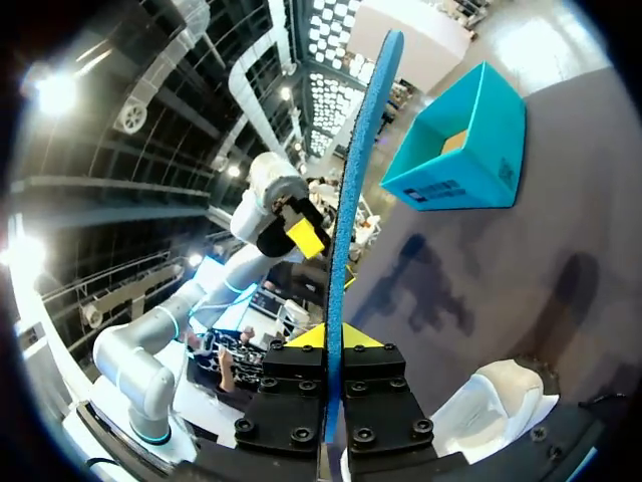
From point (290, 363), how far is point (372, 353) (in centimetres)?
3.4

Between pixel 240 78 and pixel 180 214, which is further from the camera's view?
pixel 180 214

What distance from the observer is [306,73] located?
5.747m

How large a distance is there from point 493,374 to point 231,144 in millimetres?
6734

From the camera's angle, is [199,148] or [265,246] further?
[199,148]

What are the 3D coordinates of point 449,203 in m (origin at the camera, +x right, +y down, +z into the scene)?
(0.253, -0.096, 0.411)

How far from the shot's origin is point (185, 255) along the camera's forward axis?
5.506m

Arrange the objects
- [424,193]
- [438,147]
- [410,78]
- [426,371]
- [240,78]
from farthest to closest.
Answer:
[410,78]
[240,78]
[438,147]
[424,193]
[426,371]

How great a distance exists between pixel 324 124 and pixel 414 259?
7878 millimetres

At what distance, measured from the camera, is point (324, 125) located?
6903 mm

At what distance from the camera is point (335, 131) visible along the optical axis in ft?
22.715

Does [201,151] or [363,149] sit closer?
[363,149]

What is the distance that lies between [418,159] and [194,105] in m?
5.486

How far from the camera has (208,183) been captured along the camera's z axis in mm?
5398

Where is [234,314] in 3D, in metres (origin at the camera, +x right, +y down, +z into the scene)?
(-0.992, 0.665, 1.835)

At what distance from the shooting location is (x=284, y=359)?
74 millimetres

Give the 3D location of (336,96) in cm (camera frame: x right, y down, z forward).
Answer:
(4.6, -534.5, 616.3)

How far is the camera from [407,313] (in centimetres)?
41.4

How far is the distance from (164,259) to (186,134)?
3.500m

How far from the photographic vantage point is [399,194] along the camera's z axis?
0.554m

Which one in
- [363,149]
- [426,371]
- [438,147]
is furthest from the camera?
[438,147]

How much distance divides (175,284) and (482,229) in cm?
739.8

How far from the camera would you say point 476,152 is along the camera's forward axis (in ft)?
0.761
